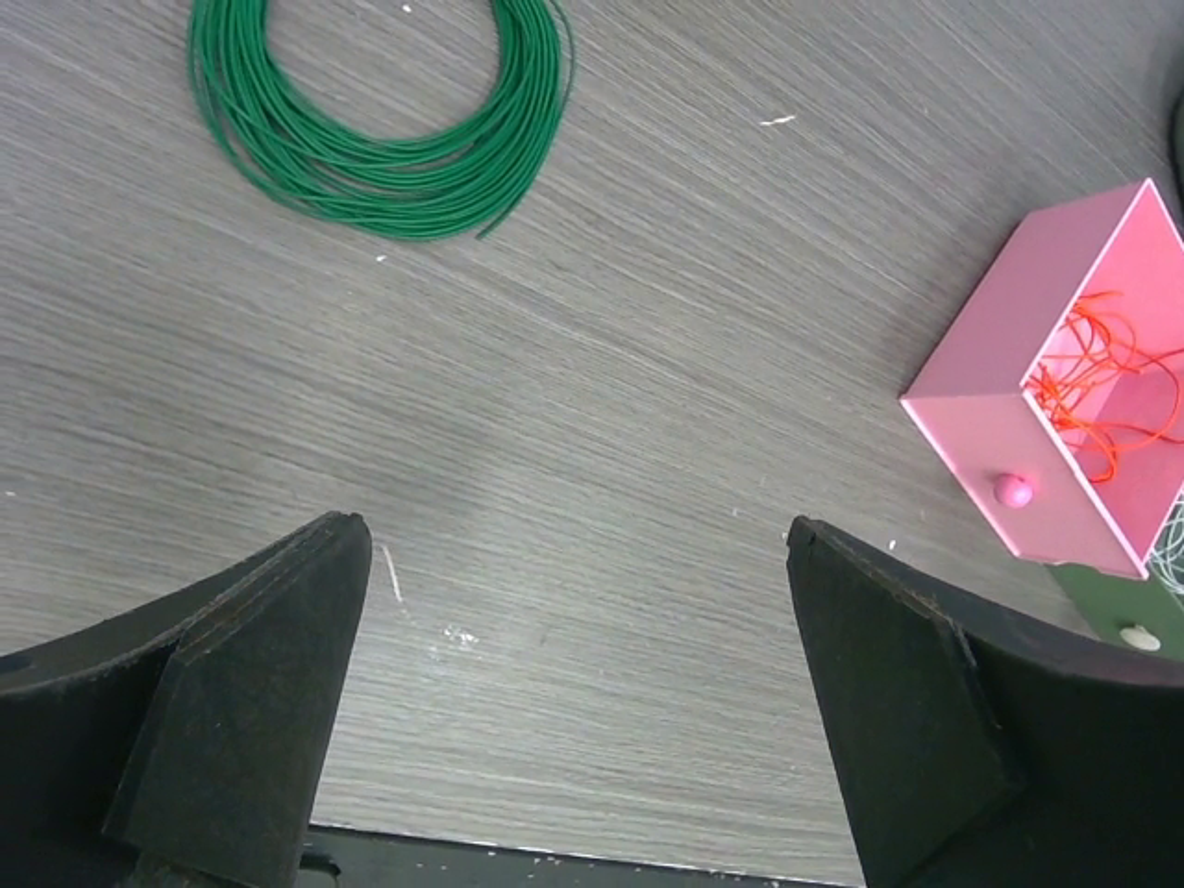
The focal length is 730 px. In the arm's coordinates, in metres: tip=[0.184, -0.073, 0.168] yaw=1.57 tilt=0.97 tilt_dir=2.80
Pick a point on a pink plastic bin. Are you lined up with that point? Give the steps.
Pink plastic bin: at (988, 407)
Spot straight below the gripper: (409, 497)
Error right in the picture ≈ 0.282 m
Error up in the picture ≈ 0.040 m
Picture right, in the arm's axes = (cos(yaw), sin(yaw)) = (cos(1.57), sin(1.57)) = (0.001, 1.000)
Picture up, in the arm's axes = (-sin(yaw), cos(yaw)) = (-1.000, 0.001)
Move = error right · picture right + error up · picture up = 0.282 · (0.001, 1.000) + 0.040 · (-1.000, 0.001) = (-0.040, 0.282) m
Goal = tip + move = (0.184, -0.073) + (-0.040, 0.282) = (0.144, 0.209) m
Length of the move = √((-0.040)² + 0.282²) = 0.285 m
Lined up (within 0.02 m)? 0.285 ≥ 0.02, so no
